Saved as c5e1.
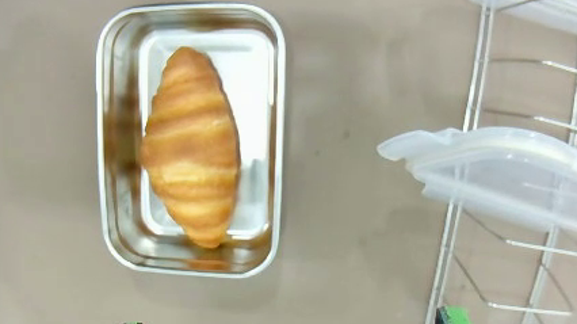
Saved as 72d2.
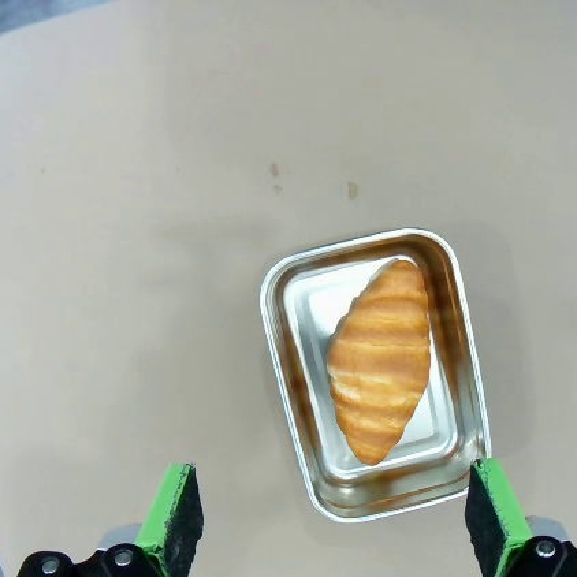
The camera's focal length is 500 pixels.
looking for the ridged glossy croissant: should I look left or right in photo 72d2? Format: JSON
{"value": "right"}
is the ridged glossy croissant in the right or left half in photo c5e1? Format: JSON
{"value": "left"}
